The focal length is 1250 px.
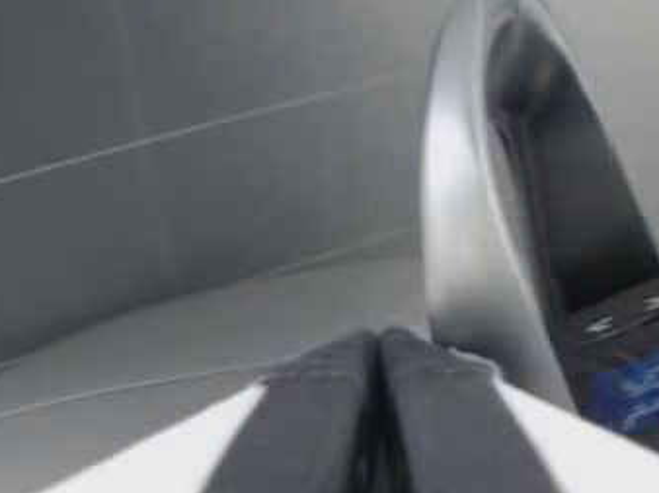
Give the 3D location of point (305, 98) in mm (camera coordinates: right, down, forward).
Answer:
(-7, -41, 351)

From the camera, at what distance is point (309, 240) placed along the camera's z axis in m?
0.37

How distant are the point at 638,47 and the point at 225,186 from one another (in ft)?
0.46

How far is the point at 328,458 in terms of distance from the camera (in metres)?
0.08

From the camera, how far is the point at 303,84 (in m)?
0.35

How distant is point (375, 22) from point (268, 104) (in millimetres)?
38

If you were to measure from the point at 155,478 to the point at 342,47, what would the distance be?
0.921ft

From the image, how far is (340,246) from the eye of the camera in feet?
1.23

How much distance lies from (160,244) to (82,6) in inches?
2.81

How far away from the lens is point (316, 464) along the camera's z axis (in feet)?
0.26

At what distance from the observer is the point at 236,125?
34.6 centimetres

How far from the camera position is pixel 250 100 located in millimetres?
344

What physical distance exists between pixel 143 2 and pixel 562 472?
0.26 metres

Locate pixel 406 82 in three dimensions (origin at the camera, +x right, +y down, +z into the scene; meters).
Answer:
(0.022, -0.047, 0.362)

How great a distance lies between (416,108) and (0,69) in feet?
0.39

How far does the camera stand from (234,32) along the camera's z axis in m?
0.33

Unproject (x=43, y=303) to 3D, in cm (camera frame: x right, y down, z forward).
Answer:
(-7.8, 1.6, 34.6)

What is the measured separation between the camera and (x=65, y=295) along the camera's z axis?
348 millimetres
